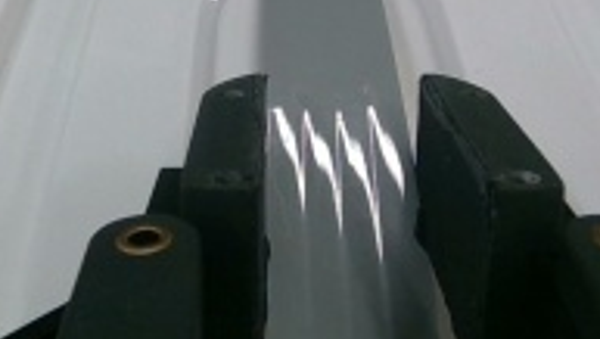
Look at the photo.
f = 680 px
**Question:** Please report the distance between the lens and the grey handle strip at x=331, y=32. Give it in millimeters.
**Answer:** around 129 mm

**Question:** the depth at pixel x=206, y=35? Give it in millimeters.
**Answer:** around 160 mm

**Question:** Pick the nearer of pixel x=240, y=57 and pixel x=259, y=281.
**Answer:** pixel x=259, y=281

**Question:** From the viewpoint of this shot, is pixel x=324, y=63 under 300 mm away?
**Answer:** yes

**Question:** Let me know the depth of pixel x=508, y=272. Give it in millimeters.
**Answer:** around 75 mm

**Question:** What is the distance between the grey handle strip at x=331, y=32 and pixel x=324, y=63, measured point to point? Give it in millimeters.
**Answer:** around 12 mm

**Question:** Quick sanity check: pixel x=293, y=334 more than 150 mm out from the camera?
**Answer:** no

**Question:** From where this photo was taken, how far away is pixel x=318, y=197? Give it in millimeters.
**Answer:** around 98 mm

